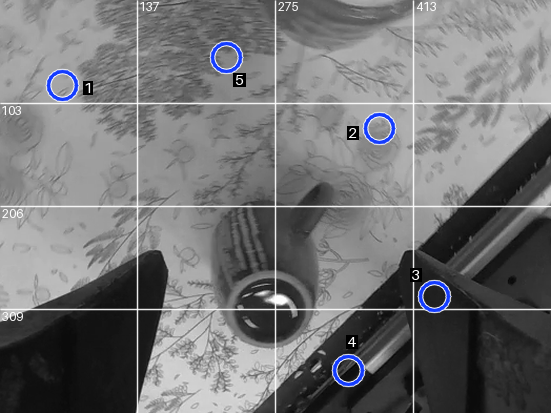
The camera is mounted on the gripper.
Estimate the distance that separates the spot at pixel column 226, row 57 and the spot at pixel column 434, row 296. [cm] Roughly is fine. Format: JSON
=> {"estimate_cm": 20}
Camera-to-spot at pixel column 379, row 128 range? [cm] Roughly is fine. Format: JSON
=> {"estimate_cm": 29}
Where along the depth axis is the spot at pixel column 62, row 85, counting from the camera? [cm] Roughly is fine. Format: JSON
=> {"estimate_cm": 27}
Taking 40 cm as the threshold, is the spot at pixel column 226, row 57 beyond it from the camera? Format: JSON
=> {"estimate": false}
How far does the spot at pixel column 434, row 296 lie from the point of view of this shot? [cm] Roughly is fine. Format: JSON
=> {"estimate_cm": 11}
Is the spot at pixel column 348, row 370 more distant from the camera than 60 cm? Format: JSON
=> {"estimate": false}
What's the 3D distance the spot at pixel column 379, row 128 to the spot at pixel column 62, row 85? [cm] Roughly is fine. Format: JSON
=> {"estimate_cm": 19}
